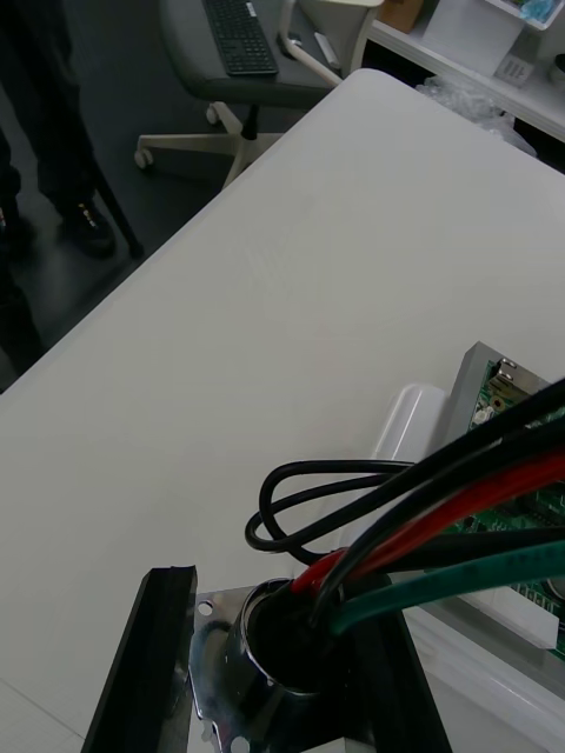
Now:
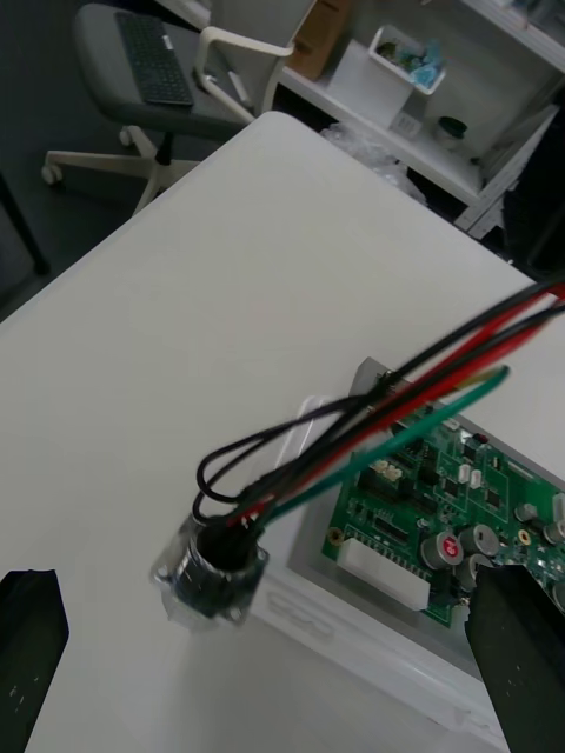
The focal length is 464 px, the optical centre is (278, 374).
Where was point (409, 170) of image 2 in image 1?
[516, 121]
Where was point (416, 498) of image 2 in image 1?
[538, 511]
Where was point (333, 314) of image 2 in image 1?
[432, 290]
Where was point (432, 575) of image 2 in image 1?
[560, 606]
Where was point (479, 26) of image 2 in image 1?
out of view
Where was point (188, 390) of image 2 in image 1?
[276, 375]
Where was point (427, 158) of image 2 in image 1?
[538, 105]
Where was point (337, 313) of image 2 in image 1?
[436, 288]
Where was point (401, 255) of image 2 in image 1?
[511, 220]
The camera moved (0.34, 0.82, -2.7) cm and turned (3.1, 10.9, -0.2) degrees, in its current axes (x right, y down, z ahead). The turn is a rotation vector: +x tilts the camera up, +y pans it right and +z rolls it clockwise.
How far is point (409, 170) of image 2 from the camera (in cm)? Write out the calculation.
In image 1: (516, 121)
Lens distortion: small
With the camera's turn undone = (516, 121) rotated by (-3.1, -10.9, 0.2) degrees = (409, 170)
Disparity in x = 409 − 409 = 0 px, too small to triangulate
Depth by eye ≈ 254.2 cm
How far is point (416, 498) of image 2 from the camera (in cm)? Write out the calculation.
In image 1: (538, 511)
Lens distortion: small
With the camera's turn undone = (538, 511) rotated by (-3.1, -10.9, 0.2) degrees = (435, 527)
Disparity in y = 527 − 498 = 29 px
Pixels from centre = 527 − 374 = 153 px
Depth = (focal length × move down − pixels from centre × move ahead) ÷ disparity = (464 × 0.82 − 153 × (-2.7)) ÷ 29 = (380.48 − (-413.1)) ÷ 29 = 793.58 ÷ 29 = 27.4 cm
